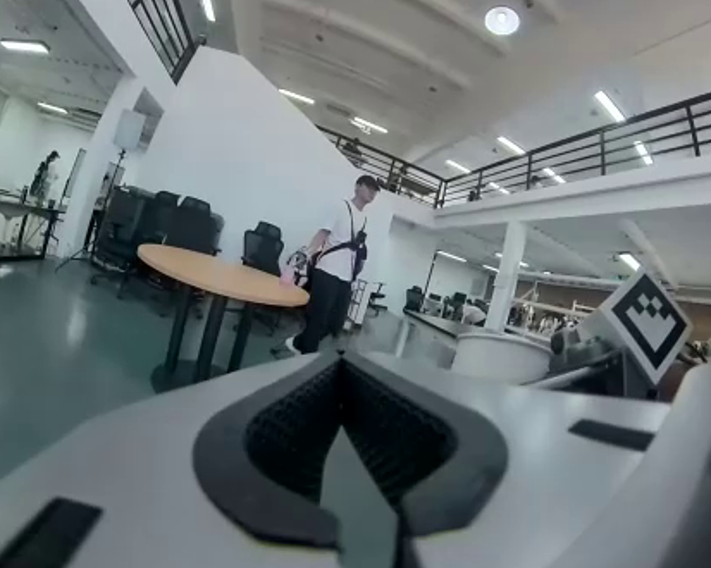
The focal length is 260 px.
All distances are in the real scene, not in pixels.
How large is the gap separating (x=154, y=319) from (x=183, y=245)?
3.043 feet

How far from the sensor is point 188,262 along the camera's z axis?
3.902 feet

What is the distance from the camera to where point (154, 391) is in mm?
1174

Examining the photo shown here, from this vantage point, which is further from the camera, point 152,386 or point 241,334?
point 241,334

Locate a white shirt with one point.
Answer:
(341, 259)

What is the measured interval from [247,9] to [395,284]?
23.380 feet

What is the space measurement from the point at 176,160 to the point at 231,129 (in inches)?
35.69

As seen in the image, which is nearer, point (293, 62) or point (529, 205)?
point (529, 205)

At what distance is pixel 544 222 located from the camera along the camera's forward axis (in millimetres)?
3519

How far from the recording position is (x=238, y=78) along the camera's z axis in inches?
112.68

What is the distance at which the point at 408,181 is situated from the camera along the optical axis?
547.0 centimetres

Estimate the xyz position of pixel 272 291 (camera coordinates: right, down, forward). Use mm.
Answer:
(-414, 47, 1280)

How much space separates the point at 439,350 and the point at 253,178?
13.105ft

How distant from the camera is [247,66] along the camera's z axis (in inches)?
112.63

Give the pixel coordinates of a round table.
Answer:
(221, 276)

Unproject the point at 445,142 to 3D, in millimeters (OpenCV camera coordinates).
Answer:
(2505, -3744, 6160)

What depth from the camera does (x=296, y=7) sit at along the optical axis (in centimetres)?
344.4

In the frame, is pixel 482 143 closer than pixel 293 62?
No

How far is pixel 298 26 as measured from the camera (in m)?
4.035
